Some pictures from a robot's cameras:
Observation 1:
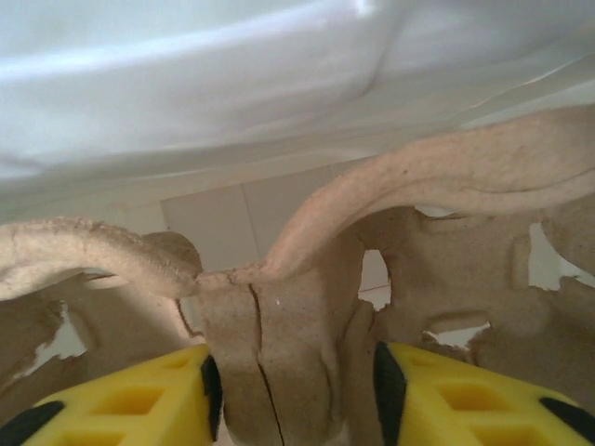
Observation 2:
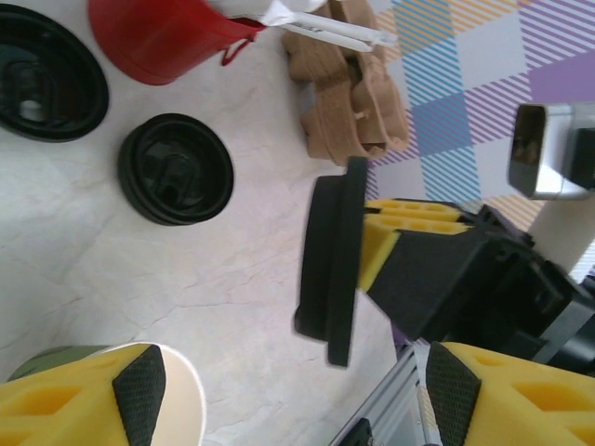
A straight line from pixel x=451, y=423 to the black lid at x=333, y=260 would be 6.1 centimeters long.
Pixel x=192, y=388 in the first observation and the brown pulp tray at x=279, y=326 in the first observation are 2.1 centimeters apart.
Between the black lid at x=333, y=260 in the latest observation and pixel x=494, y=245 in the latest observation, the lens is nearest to the black lid at x=333, y=260 in the latest observation.
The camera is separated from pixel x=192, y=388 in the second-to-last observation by 7.1 centimeters.
